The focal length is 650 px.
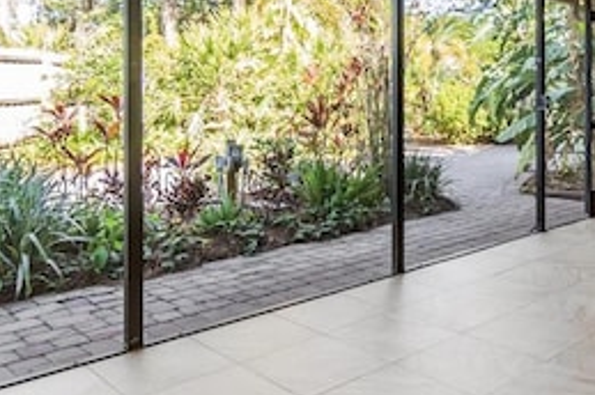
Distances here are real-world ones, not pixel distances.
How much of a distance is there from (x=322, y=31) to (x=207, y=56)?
130 centimetres

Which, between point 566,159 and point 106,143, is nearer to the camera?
point 106,143

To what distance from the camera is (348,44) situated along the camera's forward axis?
22.9 ft

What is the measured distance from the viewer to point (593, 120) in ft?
21.4

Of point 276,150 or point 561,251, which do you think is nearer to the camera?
point 561,251

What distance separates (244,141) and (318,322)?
290 centimetres

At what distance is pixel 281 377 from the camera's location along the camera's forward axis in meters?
3.22

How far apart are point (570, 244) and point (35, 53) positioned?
4666mm

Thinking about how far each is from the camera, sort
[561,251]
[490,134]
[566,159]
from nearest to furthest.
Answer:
[561,251], [566,159], [490,134]

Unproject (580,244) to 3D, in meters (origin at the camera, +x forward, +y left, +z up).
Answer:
(5.38, -2.42, -0.41)

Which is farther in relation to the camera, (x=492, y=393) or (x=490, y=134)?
(x=490, y=134)

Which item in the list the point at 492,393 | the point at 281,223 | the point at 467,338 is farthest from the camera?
the point at 281,223

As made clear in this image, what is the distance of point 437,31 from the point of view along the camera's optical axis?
8897mm

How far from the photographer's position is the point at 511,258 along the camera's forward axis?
505 centimetres

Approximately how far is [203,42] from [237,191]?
161 centimetres

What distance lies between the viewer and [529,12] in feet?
25.9

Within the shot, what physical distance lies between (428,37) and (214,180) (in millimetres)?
4174

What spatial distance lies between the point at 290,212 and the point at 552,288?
2808 mm

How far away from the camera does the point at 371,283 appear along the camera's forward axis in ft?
15.2

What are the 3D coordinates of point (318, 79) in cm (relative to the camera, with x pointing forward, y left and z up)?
(675, -24, 124)

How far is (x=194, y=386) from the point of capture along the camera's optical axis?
3.20m

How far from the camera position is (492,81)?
857 centimetres

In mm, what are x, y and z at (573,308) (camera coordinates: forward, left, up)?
(3869, -1682, -676)
